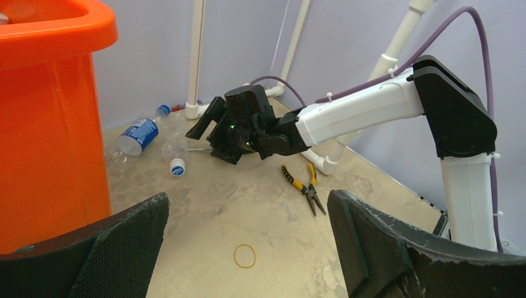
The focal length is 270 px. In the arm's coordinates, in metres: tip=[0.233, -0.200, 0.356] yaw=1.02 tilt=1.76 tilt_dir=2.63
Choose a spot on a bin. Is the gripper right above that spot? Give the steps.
Bin: pixel (53, 182)
Spot straight below the gripper: below the picture
Error right in the picture ≈ -0.172 m
Error up in the picture ≈ 0.075 m
Picture right, in the arm's axes = (cos(yaw), sin(yaw)) = (cos(1.02), sin(1.02)) = (0.523, 0.852)
Picture up, in the arm's axes = (-sin(yaw), cos(yaw)) = (-0.852, 0.523)
Move = error right * picture right + error up * picture up = -0.172 * (0.523, 0.852) + 0.075 * (-0.852, 0.523) = (-0.154, -0.107) m
Target = tip + move = (0.233, -0.200) + (-0.154, -0.107) = (0.079, -0.307) m
Length of the move = sqrt((-0.154)^2 + (-0.107)^2) = 0.188 m
Lined up (within 0.02 m)? 0.188 >= 0.02, so no
